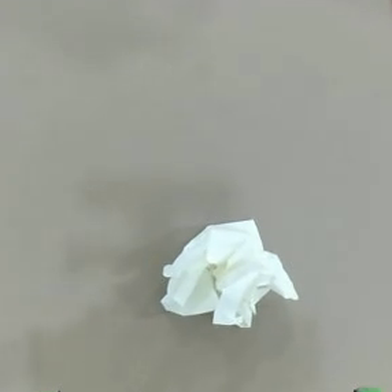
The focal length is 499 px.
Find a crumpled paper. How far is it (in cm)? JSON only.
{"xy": [229, 274], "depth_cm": 24.5}
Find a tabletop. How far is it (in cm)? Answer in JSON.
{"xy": [52, 128], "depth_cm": 26.0}
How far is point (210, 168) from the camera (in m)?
0.269
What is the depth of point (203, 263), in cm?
24.6
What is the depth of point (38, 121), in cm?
25.9
